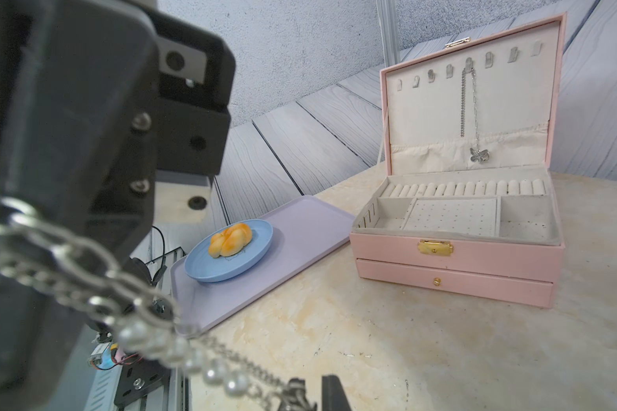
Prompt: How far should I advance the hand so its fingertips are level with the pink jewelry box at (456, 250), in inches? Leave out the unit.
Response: 7.6

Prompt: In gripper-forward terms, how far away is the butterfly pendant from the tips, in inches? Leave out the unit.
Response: 13.4

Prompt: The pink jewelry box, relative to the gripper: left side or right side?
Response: right

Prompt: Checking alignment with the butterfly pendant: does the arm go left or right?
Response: right

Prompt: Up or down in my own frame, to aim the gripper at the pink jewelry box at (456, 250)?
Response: down

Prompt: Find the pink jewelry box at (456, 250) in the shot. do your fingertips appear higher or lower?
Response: lower

